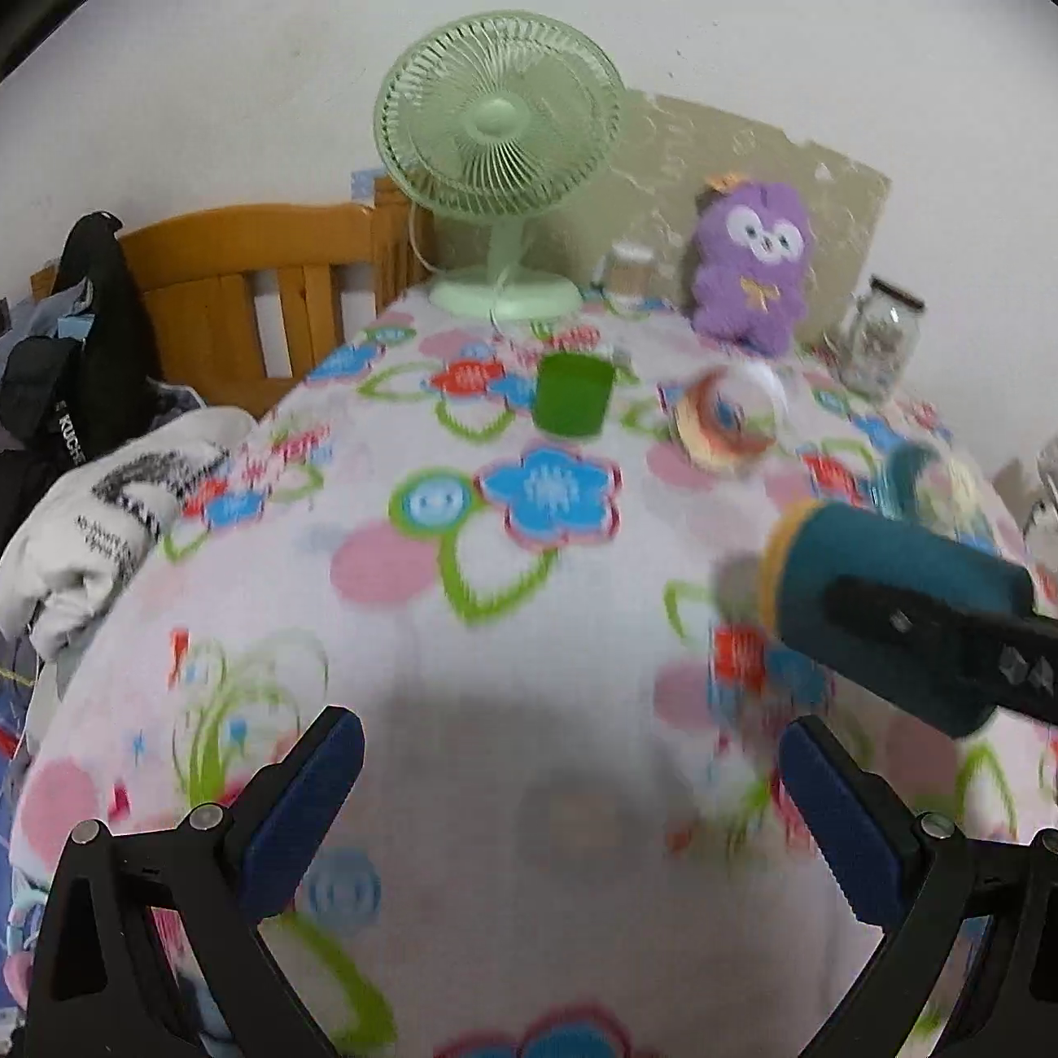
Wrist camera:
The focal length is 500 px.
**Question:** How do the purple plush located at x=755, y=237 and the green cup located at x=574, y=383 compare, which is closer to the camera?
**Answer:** the green cup

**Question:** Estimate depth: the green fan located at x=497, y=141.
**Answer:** 29.2 centimeters

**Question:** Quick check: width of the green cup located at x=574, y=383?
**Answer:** 4.6 centimeters

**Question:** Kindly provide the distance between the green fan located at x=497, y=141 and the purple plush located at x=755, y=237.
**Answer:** 30.0 centimeters

